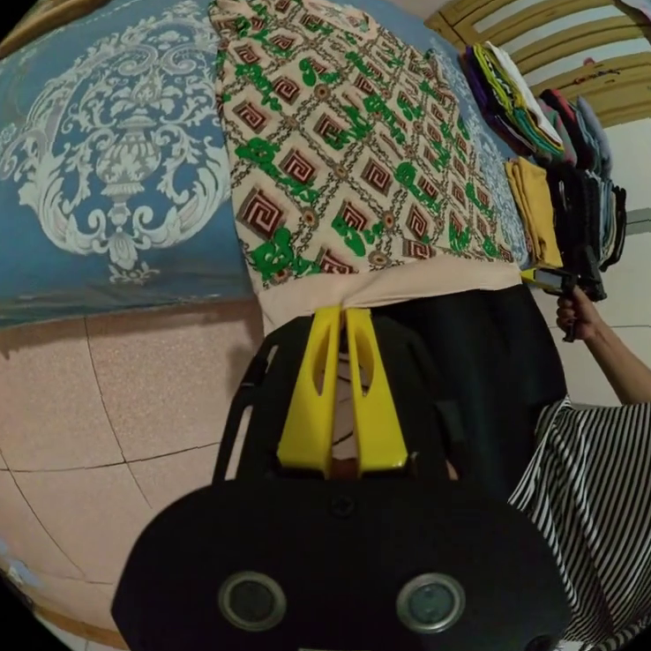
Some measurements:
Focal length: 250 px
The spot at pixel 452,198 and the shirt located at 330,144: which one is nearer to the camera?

the shirt located at 330,144

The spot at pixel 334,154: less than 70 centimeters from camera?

yes

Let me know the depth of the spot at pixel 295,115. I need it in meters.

~0.261 meters

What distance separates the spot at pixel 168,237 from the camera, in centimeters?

~20.6 centimeters

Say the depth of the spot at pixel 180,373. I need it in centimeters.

~71.0 centimeters

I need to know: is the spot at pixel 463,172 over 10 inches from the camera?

yes

